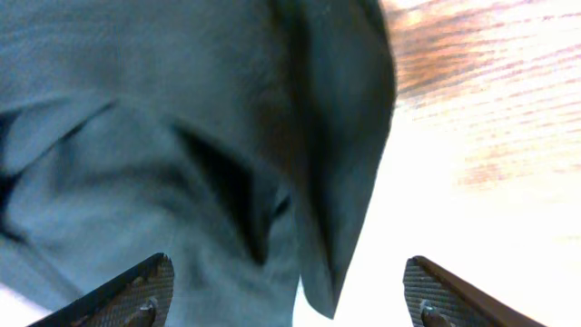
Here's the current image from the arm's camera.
| gripper lateral delta to the black garment at x=196, y=110 | left: 4.5cm |
| the black garment at x=196, y=110 depth along approach from the gripper tips | 7.1cm |
| vertical aim offset for the black garment at x=196, y=110, gripper frame | up: 3.4cm |
